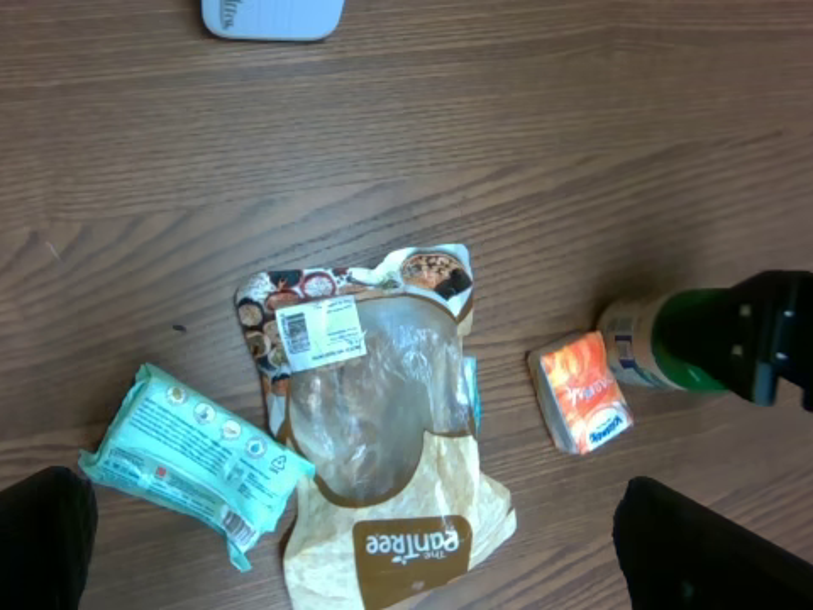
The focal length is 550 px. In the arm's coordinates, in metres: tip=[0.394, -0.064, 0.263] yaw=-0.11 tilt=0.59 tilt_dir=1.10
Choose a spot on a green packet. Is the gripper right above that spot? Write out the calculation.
Green packet: pixel (185, 456)
Where the gripper would land: (251, 396)
Offset right in the image ≈ -0.039 m
Offset up in the image ≈ -0.033 m
Image right, in the arm's axes = (cos(yaw), sin(yaw)) = (cos(-0.11), sin(-0.11)) = (0.994, -0.110)
Image up, in the arm's axes = (-sin(yaw), cos(yaw)) = (0.110, 0.994)
Move = offset right × image right + offset up × image up = -0.039 × (0.994, -0.110) + (-0.033) × (0.110, 0.994) = (-0.042, -0.029) m
New position = tip + move = (0.394, -0.064) + (-0.042, -0.029) = (0.352, -0.093) m
Distance to move = √((-0.042)² + (-0.029)²) = 0.051 m
Lined up (within 0.02 m)? 0.051 ≥ 0.02, so no
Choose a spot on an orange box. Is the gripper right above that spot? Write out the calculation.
Orange box: pixel (580, 399)
Where the gripper would land: (251, 396)
Offset right in the image ≈ 0.223 m
Offset up in the image ≈ -0.002 m
Image right, in the arm's axes = (cos(yaw), sin(yaw)) = (cos(-0.11), sin(-0.11)) = (0.994, -0.110)
Image up, in the arm's axes = (-sin(yaw), cos(yaw)) = (0.110, 0.994)
Move = offset right × image right + offset up × image up = 0.223 × (0.994, -0.110) + (-0.002) × (0.110, 0.994) = (0.221, -0.027) m
New position = tip + move = (0.394, -0.064) + (0.221, -0.027) = (0.615, -0.091) m
Distance to move = √(0.221² + (-0.027)²) = 0.223 m
Lined up (within 0.02 m)? 0.223 ≥ 0.02, so no
